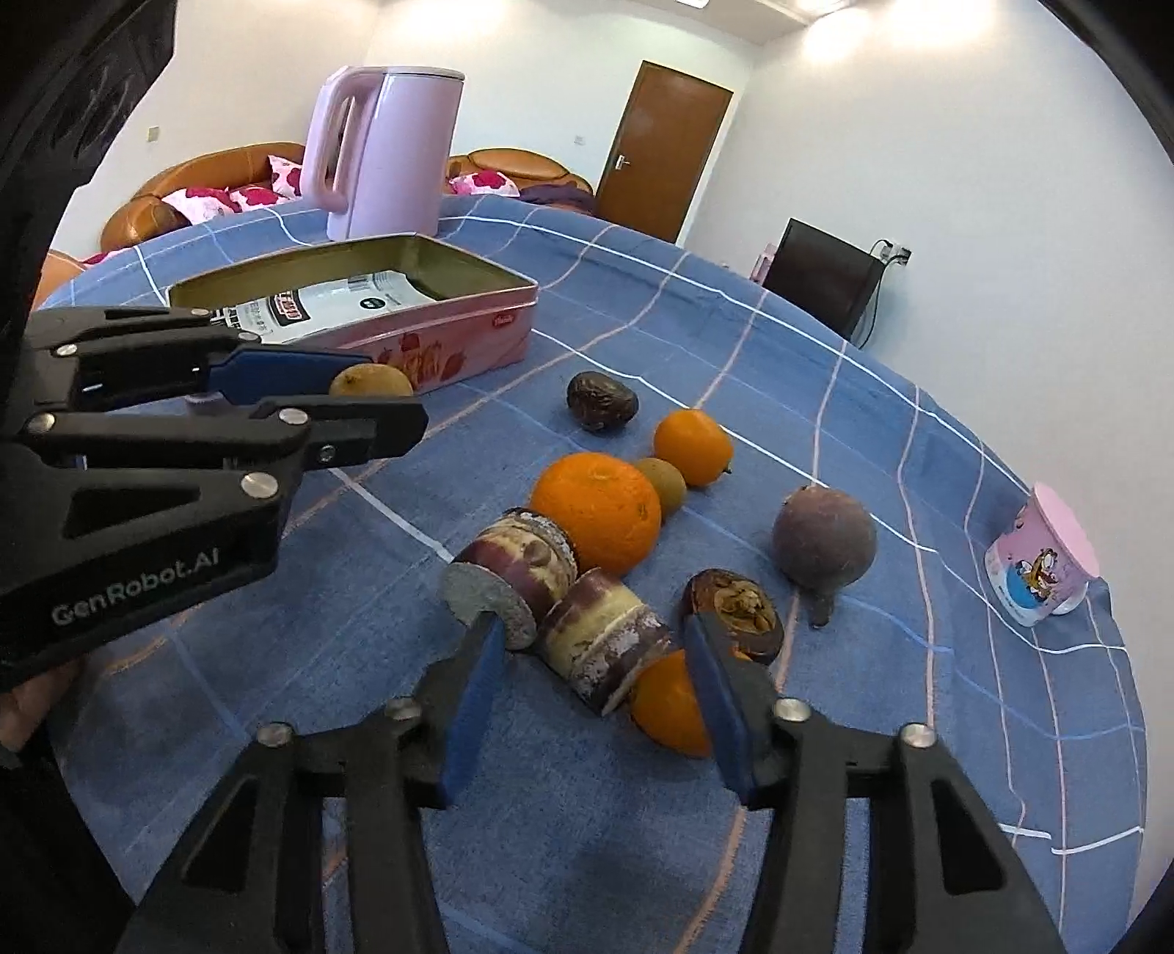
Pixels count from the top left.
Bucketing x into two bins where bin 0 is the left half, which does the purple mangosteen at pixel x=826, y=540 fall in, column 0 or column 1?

column 1

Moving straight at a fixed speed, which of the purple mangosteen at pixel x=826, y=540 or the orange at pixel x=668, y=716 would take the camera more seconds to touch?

the purple mangosteen

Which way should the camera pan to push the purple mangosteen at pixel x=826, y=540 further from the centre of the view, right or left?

left

